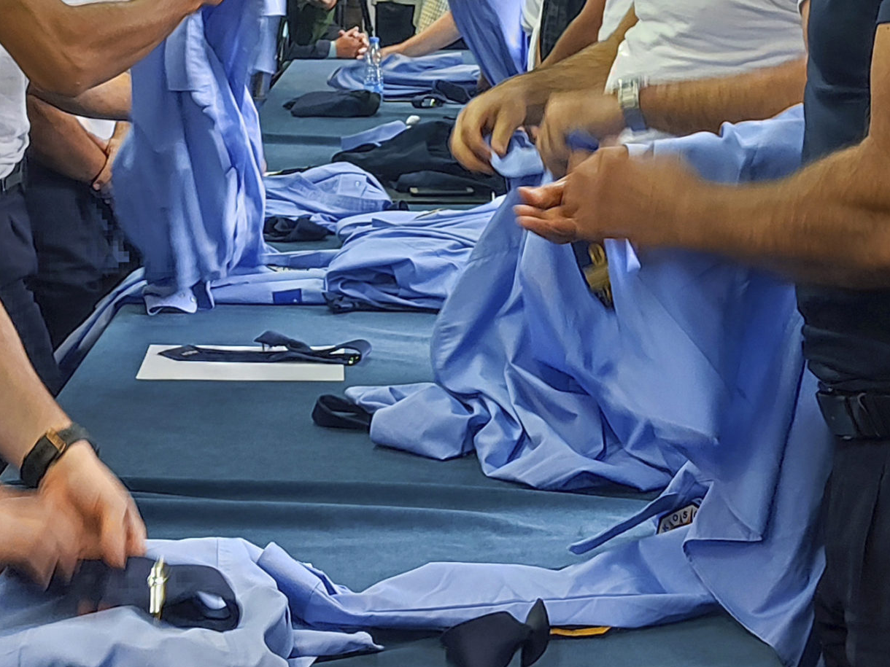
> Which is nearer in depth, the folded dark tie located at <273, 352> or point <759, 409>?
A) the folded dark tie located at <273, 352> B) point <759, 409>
B)
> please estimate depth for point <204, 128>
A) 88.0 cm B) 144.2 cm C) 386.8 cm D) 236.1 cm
C)
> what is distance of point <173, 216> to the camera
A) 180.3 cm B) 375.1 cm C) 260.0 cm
B)
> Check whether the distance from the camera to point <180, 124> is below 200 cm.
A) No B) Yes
A)
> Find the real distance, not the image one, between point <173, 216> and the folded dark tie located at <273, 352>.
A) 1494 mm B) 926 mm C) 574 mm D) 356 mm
D)
